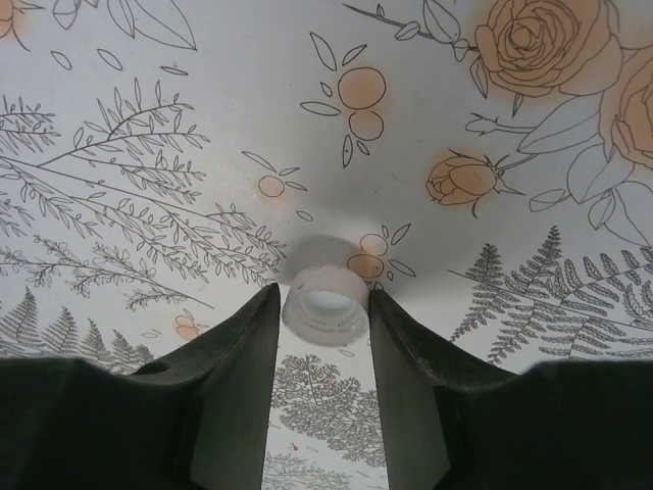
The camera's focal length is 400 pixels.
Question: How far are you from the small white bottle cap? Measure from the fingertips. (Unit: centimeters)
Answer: ~0.7 cm

